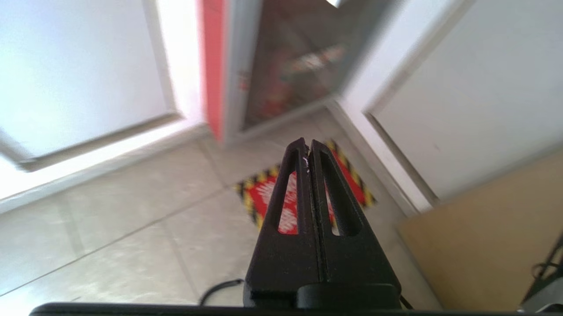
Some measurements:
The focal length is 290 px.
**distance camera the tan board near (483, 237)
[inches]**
About 37.7 inches.

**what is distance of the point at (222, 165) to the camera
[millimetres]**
About 1325 millimetres.

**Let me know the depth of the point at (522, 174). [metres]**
About 0.793 metres.

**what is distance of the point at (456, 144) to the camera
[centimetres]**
About 108.1 centimetres.

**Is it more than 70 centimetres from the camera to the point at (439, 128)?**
Yes.

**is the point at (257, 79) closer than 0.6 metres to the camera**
No.

